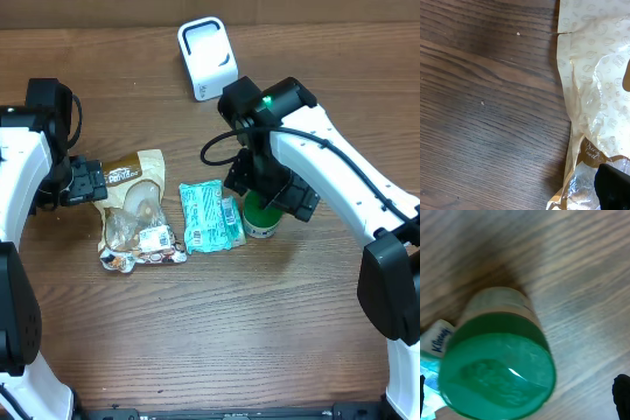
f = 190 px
The bag near column 607, row 87 right of the gripper?
[A] Yes
[B] No
A
Up or down relative to the camera picture to get the arm pointing at the bag near column 607, row 87?
[A] up
[B] down
A
How far is the bag near column 607, row 87 beyond where the jaws currently end, along the gripper axis?
[A] 2.5 cm
[B] 1.5 cm
[C] 4.2 cm
C
